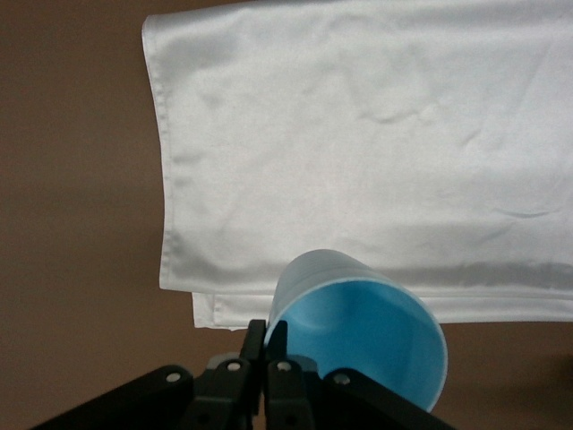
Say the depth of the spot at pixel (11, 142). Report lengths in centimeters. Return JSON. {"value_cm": 41.8}
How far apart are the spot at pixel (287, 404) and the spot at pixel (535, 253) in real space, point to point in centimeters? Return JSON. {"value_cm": 39.0}
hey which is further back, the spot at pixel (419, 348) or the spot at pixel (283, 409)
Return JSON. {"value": "spot at pixel (419, 348)"}
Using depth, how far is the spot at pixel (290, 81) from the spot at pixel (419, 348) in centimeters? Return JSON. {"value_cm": 30.5}
